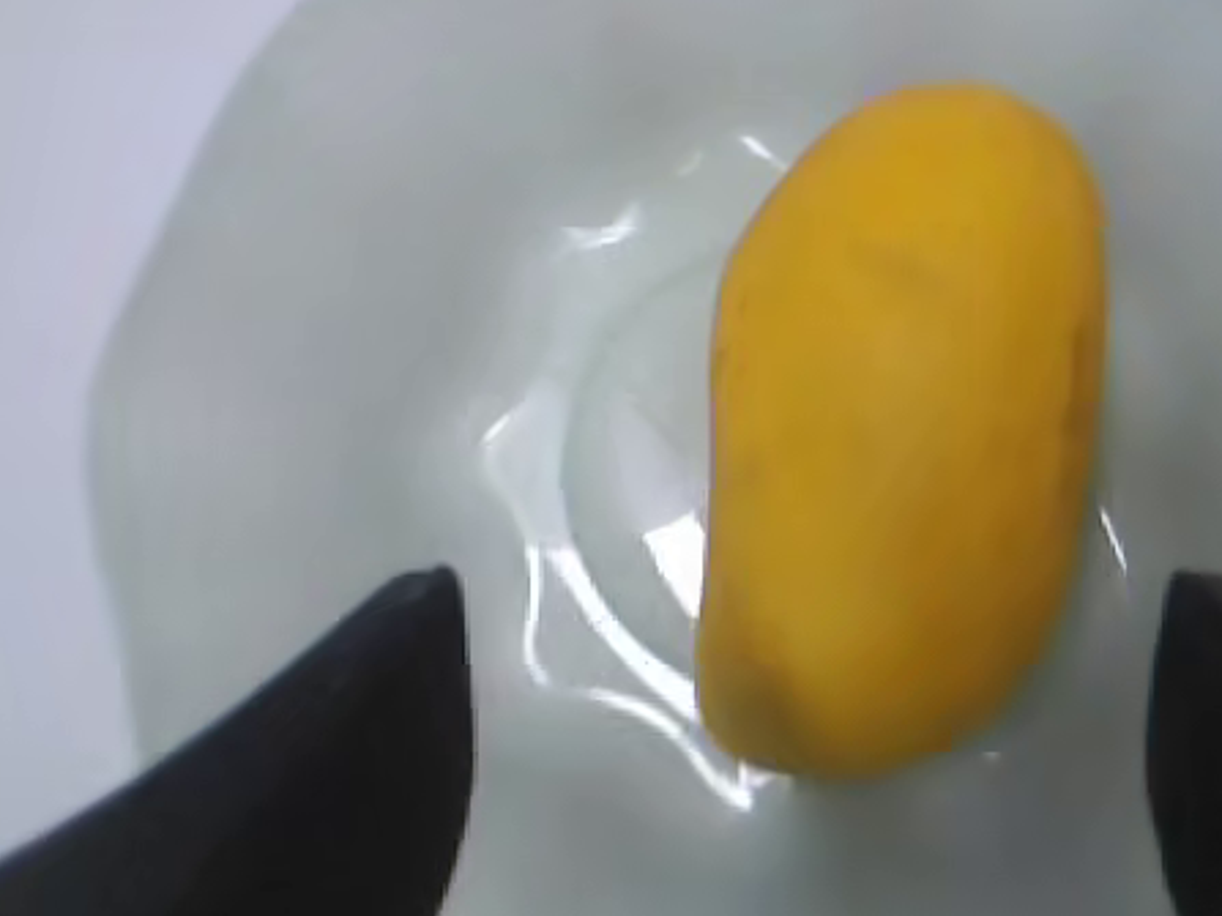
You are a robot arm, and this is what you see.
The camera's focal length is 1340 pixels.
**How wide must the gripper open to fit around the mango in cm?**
6.1 centimeters

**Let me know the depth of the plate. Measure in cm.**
24.6 centimeters

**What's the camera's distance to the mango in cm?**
19.8 centimeters

